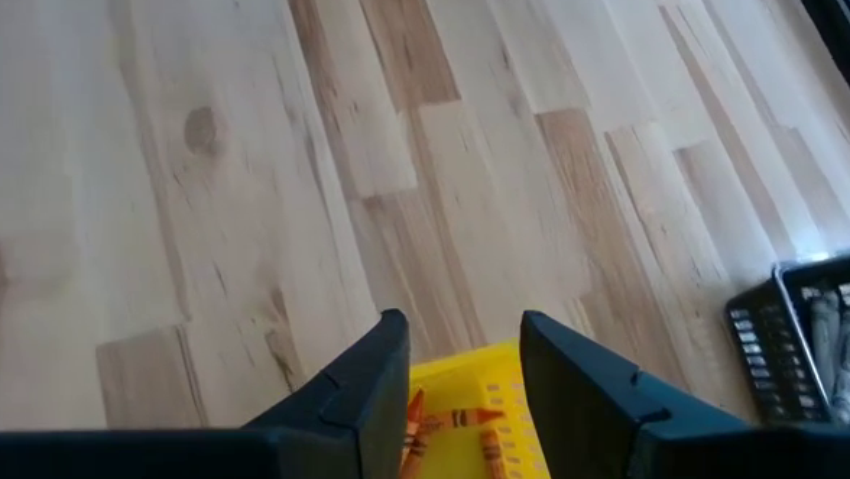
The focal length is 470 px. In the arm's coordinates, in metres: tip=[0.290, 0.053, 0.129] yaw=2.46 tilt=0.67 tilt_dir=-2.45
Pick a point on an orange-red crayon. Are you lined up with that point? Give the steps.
Orange-red crayon: at (453, 418)
Where the gripper would land, going straight down: (405, 365)
Offset right in the picture ≈ 0.022 m
Offset up in the picture ≈ -0.026 m
Picture right, in the arm's axes = (cos(yaw), sin(yaw)) = (cos(2.46), sin(2.46)) = (-0.777, 0.630)
Picture up, in the arm's axes = (-sin(yaw), cos(yaw)) = (-0.630, -0.777)
Move = offset right × picture right + offset up × picture up = 0.022 × (-0.777, 0.630) + (-0.026) × (-0.630, -0.777) = (-0.001, 0.034) m
New position = tip + move = (0.290, 0.053) + (-0.001, 0.034) = (0.289, 0.087) m
Distance to move = √((-0.001)² + 0.034²) = 0.034 m
Lined up (within 0.02 m)? 0.034 ≥ 0.02, so no
